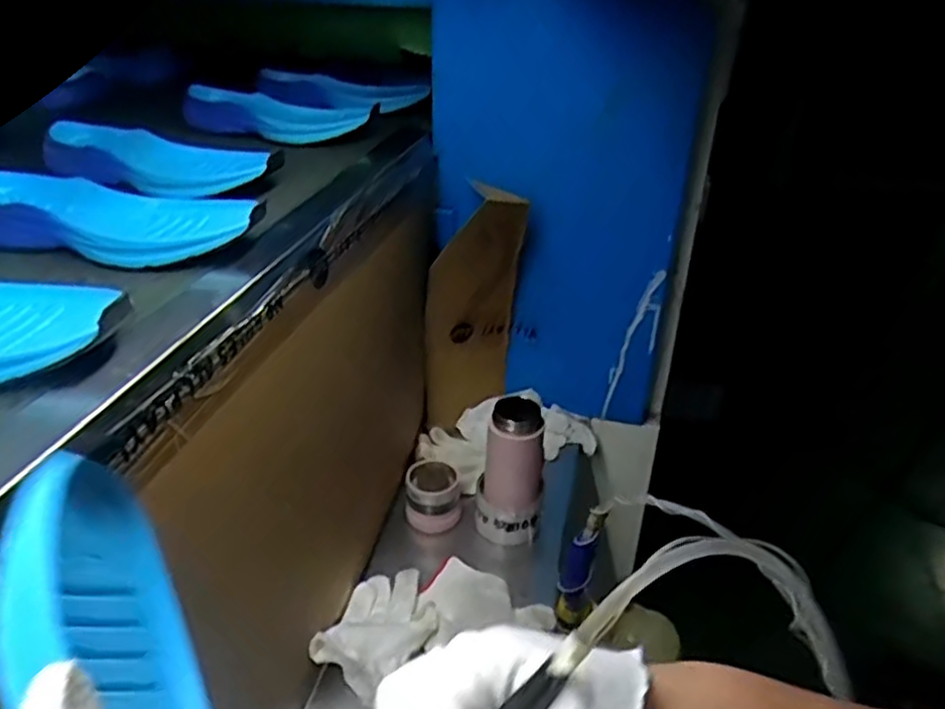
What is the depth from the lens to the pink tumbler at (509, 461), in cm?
83.7
